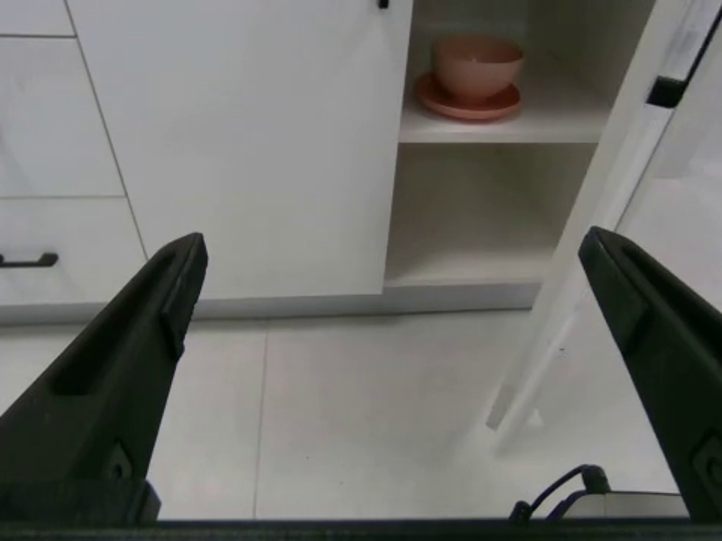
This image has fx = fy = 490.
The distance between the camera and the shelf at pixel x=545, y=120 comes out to 75.4 cm.
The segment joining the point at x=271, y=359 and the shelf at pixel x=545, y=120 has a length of 59.3 cm.
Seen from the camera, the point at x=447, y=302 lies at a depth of 96.7 cm.
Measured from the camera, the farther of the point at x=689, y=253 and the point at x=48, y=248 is the point at x=689, y=253.
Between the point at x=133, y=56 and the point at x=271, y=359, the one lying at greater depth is the point at x=271, y=359.
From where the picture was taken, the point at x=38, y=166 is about 67.1 cm away.
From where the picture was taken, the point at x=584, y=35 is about 87.8 cm away.
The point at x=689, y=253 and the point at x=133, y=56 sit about 125.5 cm from each other.
